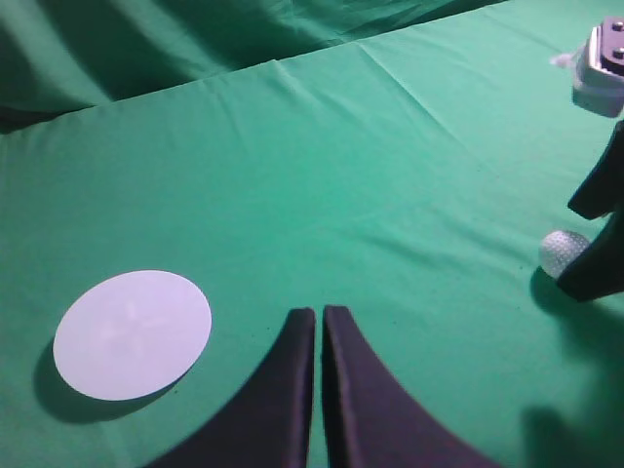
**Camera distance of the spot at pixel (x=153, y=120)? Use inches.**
24.8 inches or so.

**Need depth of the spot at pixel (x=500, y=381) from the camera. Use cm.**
33.4 centimetres from the camera.

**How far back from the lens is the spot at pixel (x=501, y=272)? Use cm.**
Looks like 40.1 centimetres.

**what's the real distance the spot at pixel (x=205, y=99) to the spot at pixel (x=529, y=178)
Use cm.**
Looks like 42.2 centimetres.

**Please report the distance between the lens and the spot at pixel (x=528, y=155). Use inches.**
19.9 inches or so.

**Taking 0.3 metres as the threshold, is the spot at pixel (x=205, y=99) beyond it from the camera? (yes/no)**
yes

